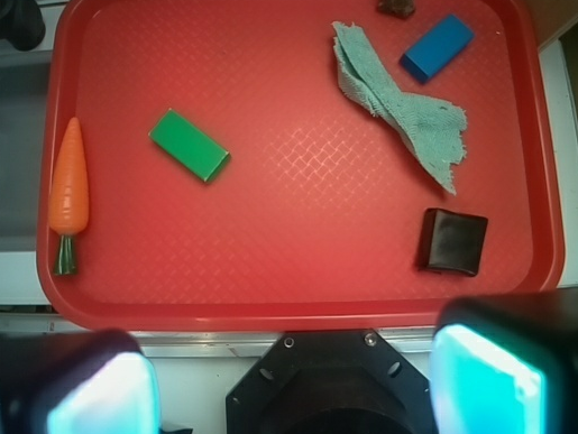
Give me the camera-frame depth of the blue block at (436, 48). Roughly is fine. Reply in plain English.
30 cm, roughly.
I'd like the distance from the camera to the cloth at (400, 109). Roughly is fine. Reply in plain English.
That's 29 cm.
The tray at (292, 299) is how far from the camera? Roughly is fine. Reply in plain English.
Close to 29 cm.
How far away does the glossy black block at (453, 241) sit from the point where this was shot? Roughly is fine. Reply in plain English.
Close to 27 cm.
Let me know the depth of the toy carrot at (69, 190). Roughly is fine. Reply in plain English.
It's 28 cm away.
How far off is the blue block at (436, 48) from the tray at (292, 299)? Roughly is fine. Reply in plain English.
Around 24 cm.
